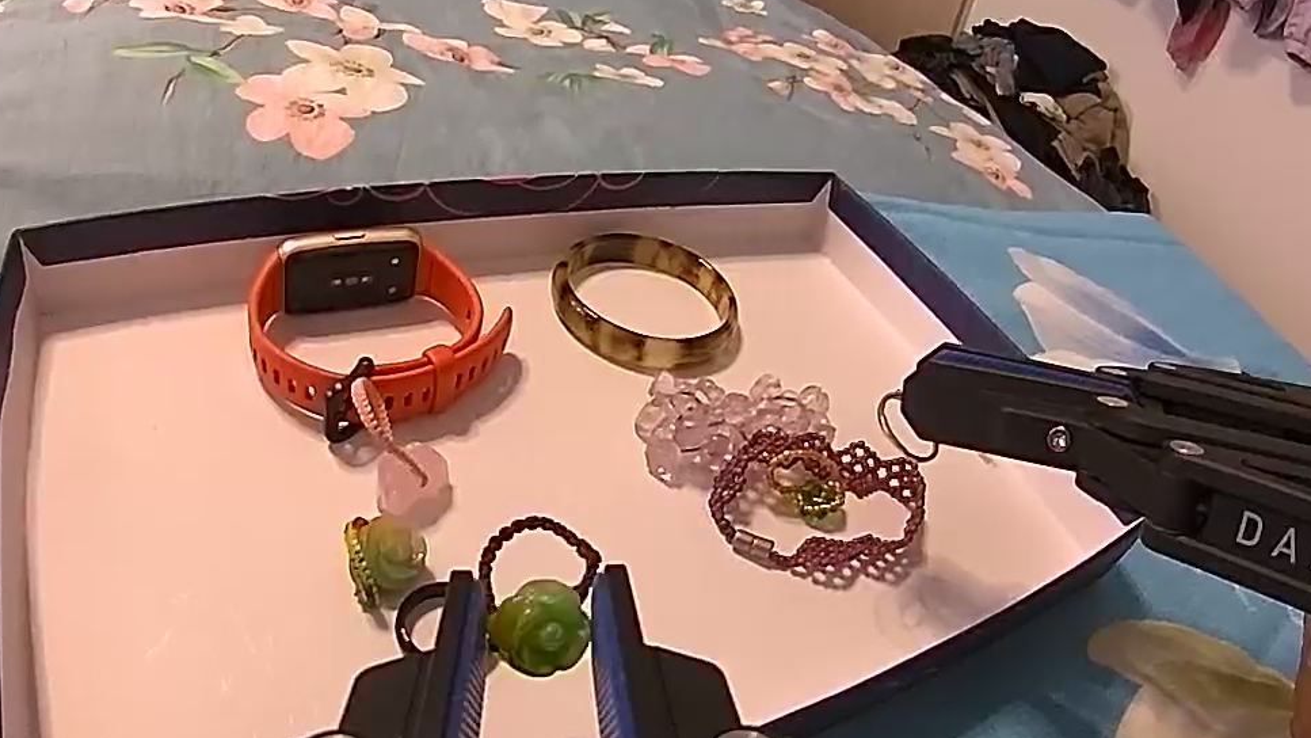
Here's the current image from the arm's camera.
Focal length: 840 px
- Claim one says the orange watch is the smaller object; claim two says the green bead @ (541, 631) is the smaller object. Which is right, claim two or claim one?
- Claim two.
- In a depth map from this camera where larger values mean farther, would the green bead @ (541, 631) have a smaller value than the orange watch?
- Yes.
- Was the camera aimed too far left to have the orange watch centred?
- No.
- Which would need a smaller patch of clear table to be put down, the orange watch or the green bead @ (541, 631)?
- The green bead.
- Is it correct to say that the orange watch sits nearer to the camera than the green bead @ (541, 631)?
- No.
